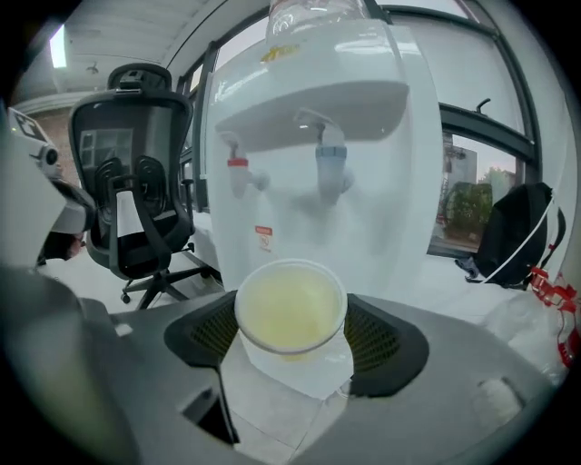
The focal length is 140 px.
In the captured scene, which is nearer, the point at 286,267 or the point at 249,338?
the point at 249,338

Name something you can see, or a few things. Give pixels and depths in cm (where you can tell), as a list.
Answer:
- red tap (238,173)
- cup (289,312): 7.9 cm
- blue tap (329,171)

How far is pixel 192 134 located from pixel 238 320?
1830 millimetres

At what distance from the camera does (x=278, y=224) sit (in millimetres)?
193

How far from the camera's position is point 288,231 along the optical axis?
0.618 feet

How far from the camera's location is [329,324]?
0.070 meters

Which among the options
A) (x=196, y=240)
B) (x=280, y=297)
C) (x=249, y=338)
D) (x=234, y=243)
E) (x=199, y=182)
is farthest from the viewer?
(x=199, y=182)

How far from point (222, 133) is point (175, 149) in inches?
18.15

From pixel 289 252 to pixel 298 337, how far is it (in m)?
0.131

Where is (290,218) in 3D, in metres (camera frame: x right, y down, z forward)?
(0.000, -0.018, 0.182)

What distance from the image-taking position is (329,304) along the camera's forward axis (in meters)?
0.077

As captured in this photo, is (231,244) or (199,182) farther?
(199,182)

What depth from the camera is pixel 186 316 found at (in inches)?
1.72

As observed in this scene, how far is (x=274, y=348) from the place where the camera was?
0.061 m

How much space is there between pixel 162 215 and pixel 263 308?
636 millimetres

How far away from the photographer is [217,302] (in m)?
0.064

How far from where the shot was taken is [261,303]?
8.1cm

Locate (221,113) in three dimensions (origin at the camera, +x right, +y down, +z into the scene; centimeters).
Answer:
(-10.0, -17.2, 15.0)
